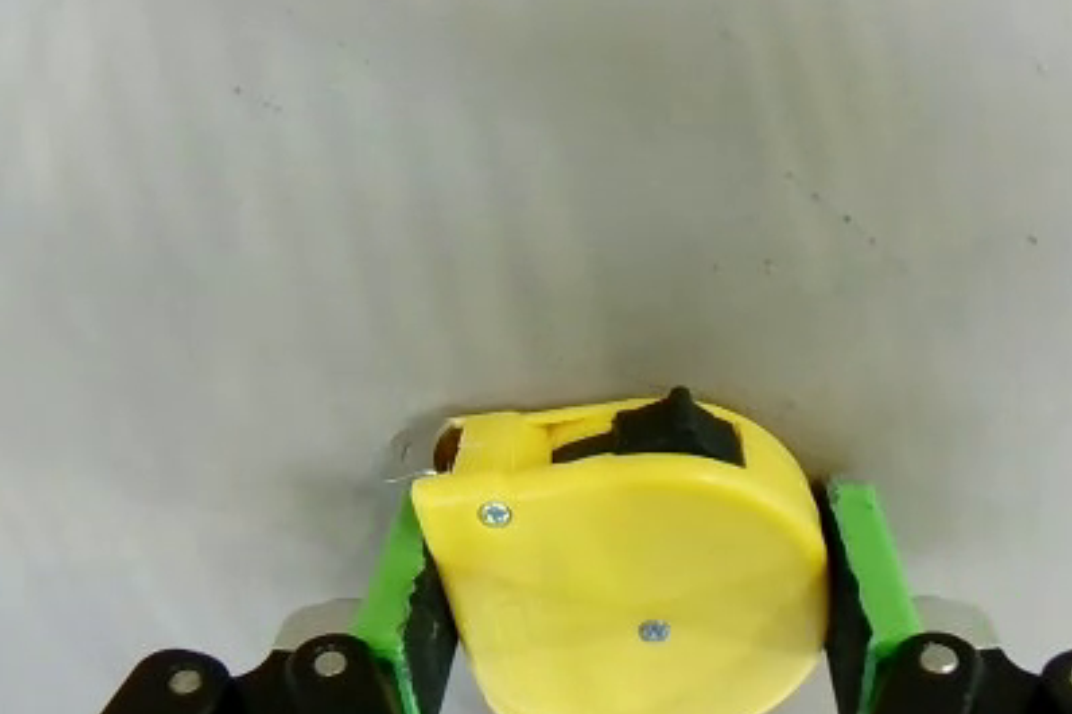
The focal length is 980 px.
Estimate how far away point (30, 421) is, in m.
0.15
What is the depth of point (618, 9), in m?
0.12
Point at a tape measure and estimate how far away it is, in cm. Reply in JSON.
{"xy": [607, 594], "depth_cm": 12.3}
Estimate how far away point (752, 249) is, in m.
0.14
